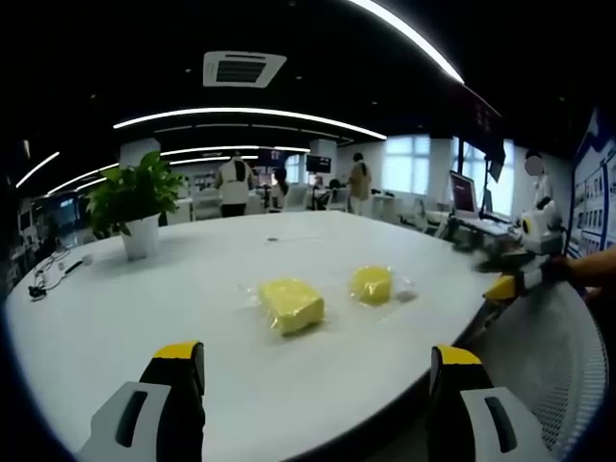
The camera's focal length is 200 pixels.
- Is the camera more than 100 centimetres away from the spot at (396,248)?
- no
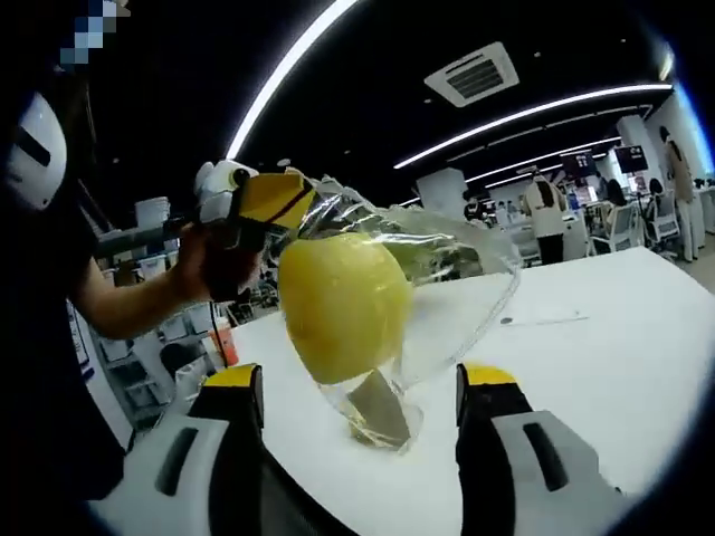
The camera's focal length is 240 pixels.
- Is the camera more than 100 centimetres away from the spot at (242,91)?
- yes
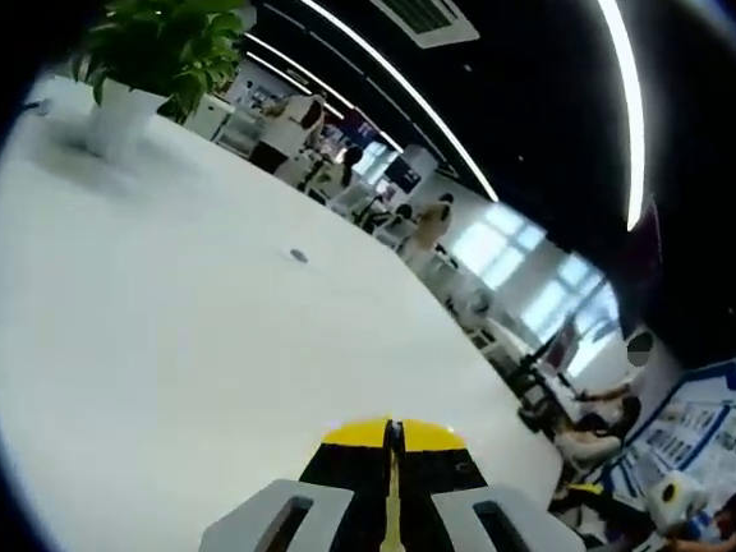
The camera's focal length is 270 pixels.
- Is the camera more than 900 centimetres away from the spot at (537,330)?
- no
